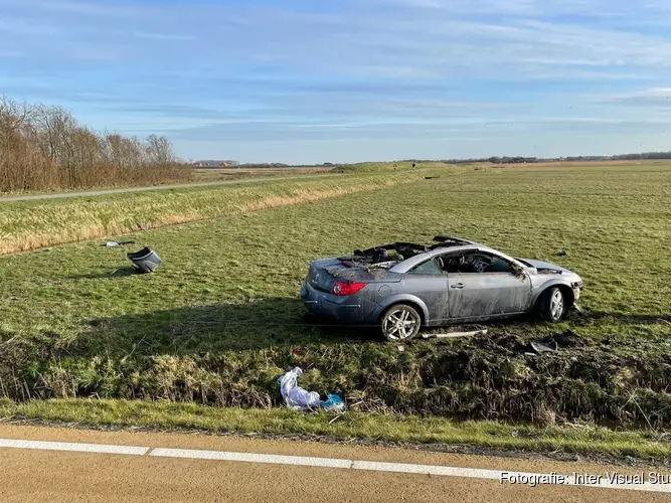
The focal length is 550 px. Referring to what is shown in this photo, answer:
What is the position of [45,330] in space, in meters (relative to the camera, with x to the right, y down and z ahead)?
(-4.68, 1.28, 8.78)

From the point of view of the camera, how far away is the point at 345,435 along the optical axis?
17.6ft

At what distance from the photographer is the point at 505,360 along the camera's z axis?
7.42 metres

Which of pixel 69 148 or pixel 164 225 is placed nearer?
pixel 164 225

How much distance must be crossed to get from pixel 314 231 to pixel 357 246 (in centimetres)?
438

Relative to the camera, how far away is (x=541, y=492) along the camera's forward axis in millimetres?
4324

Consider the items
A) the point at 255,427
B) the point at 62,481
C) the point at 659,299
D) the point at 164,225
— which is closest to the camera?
the point at 62,481

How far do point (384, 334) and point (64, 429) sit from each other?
4337 millimetres

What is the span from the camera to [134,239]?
2055 cm

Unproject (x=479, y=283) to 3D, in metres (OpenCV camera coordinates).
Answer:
(2.24, 0.49, 8.58)

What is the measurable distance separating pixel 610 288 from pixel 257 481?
9.58 metres

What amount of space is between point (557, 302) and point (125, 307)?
25.5ft

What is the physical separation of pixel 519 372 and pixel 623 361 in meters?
1.50

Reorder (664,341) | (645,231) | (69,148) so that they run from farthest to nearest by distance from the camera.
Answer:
(69,148), (645,231), (664,341)

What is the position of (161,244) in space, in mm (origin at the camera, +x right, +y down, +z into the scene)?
(-6043, -227, 18918)

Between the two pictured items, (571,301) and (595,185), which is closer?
(571,301)

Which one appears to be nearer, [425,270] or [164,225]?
[425,270]

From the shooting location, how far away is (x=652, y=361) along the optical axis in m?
7.41

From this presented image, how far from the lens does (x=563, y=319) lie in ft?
30.8

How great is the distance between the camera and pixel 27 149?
137 ft

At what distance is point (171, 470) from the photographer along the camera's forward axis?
15.0ft

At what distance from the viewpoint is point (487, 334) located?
855cm

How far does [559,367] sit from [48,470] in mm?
6054
